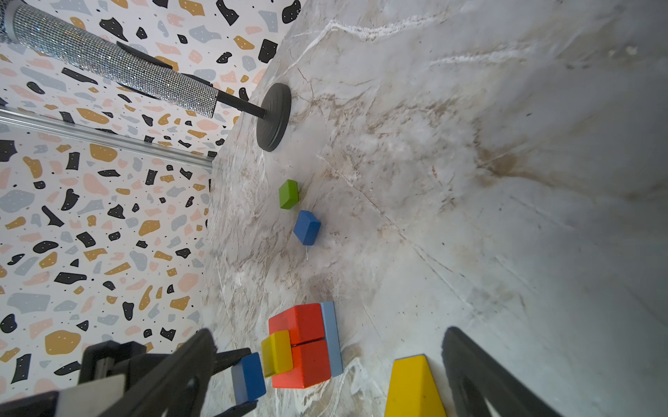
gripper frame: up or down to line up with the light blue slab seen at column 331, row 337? down
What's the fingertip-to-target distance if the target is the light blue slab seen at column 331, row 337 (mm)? about 146 mm
